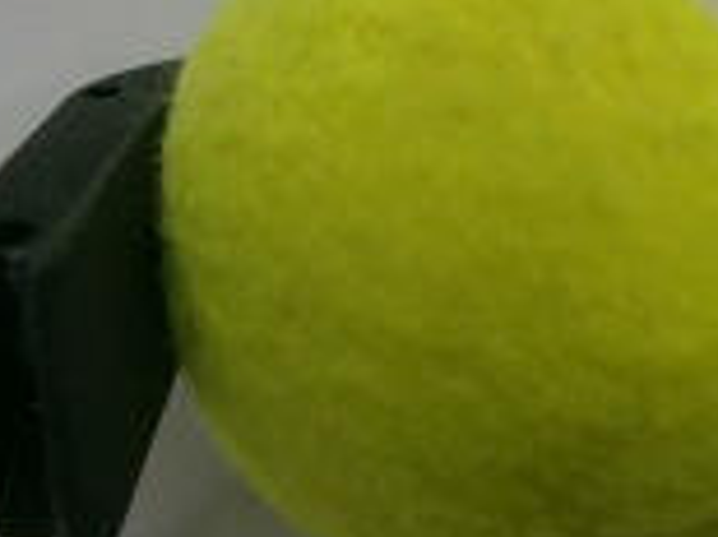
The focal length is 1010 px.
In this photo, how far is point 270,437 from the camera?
7.1 cm

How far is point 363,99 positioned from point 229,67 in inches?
0.59

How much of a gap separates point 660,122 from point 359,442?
27mm

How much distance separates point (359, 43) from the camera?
55 millimetres

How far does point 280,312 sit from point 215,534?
5.3 cm

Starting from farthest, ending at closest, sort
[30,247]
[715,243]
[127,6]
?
[127,6] → [30,247] → [715,243]

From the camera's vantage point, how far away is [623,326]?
5.1cm

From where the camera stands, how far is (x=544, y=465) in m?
0.056

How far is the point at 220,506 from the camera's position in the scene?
0.109 metres

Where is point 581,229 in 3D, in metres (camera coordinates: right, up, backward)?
(0.011, 0.002, -0.050)

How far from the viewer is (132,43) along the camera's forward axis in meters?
0.130

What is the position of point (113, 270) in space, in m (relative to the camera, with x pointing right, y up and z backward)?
(-0.019, 0.000, -0.083)

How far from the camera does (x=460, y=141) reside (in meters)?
0.052

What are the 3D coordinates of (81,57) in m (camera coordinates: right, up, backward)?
(-0.034, 0.026, -0.128)

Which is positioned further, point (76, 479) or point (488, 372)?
point (76, 479)

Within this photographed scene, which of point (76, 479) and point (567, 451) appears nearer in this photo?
point (567, 451)

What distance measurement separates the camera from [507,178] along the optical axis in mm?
51

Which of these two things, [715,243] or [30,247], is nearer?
[715,243]

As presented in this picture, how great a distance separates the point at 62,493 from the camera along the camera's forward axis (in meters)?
0.079

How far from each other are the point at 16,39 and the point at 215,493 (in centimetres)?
6.2

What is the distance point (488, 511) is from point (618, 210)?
0.069 feet

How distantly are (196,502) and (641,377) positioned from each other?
0.068 m

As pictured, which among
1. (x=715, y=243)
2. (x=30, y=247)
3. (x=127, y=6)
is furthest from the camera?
(x=127, y=6)
